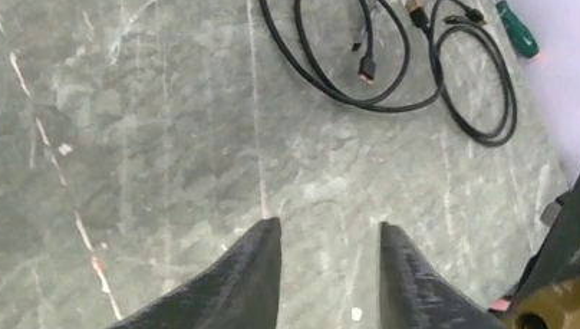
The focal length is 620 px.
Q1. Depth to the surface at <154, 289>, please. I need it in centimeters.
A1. Around 38.7 centimeters.

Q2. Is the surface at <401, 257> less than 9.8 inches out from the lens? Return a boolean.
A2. True

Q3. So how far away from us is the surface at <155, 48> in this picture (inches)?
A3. Around 17.2 inches.

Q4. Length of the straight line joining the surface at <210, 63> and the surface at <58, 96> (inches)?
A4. Around 4.5 inches.

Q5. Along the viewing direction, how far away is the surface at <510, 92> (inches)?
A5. Around 28.5 inches.

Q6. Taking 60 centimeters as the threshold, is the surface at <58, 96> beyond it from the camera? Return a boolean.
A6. False

